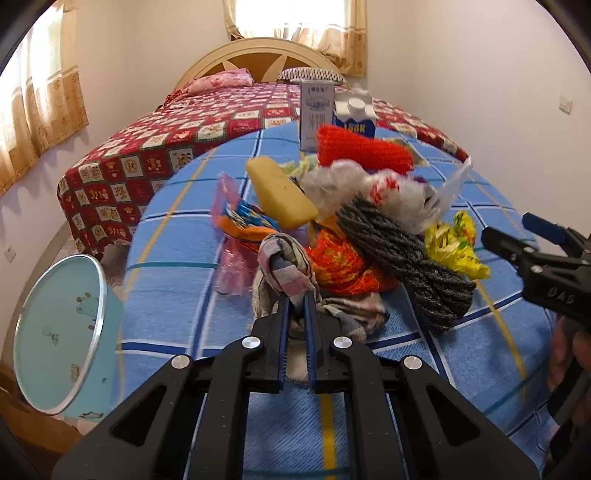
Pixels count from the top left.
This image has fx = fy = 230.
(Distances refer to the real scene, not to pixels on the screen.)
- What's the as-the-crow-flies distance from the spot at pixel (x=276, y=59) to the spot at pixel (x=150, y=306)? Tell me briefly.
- Approximately 2.586 m.
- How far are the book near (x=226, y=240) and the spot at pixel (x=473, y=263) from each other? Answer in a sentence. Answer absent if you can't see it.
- absent
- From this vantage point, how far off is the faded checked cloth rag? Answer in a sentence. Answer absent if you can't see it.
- Its depth is about 0.127 m.
